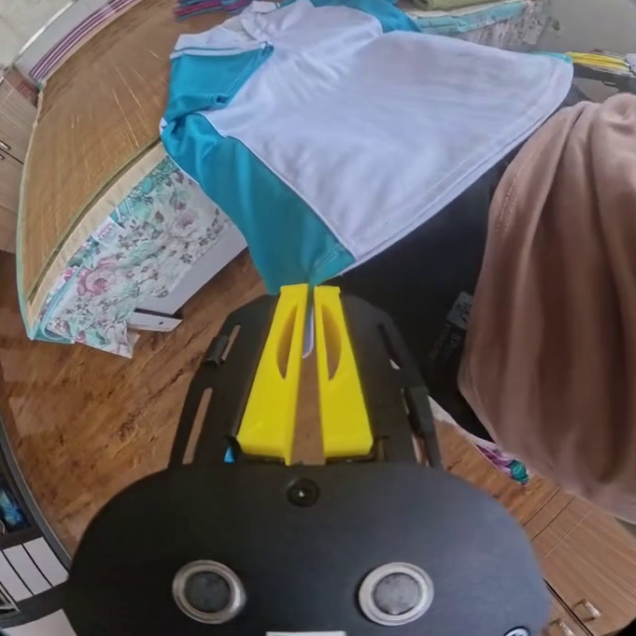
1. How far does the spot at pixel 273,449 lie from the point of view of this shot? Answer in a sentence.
The spot at pixel 273,449 is at a depth of 6.5cm.
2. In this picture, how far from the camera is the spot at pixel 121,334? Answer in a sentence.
The distance between the camera and the spot at pixel 121,334 comes out to 63.7cm.
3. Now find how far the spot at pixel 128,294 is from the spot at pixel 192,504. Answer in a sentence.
The spot at pixel 192,504 and the spot at pixel 128,294 sit about 65.9cm from each other.
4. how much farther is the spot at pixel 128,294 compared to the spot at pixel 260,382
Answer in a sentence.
The range offset of the spot at pixel 128,294 beyond the spot at pixel 260,382 is 45.9cm.
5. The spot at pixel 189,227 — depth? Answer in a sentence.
The spot at pixel 189,227 is at a depth of 52.1cm.
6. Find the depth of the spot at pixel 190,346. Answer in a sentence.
The range from the camera to the spot at pixel 190,346 is 91.8cm.
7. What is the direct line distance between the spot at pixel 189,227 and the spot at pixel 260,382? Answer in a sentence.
From the spot at pixel 189,227 to the spot at pixel 260,382 it is 56.2cm.
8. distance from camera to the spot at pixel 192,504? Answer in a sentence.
From the look of it, the spot at pixel 192,504 is 4.6cm from the camera.
